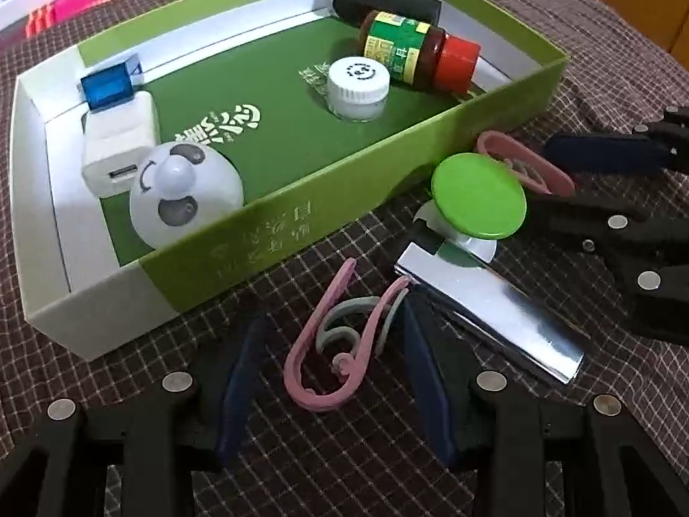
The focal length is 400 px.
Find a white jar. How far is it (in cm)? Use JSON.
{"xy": [356, 85], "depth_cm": 16.0}
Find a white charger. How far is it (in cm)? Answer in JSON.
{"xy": [117, 144], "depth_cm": 13.5}
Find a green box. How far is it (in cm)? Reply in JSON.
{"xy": [351, 209], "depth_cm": 13.4}
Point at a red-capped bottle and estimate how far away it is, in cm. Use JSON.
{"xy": [416, 49], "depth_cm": 16.7}
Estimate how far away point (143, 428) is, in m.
0.060
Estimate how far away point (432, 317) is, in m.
0.100
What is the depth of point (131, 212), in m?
0.120
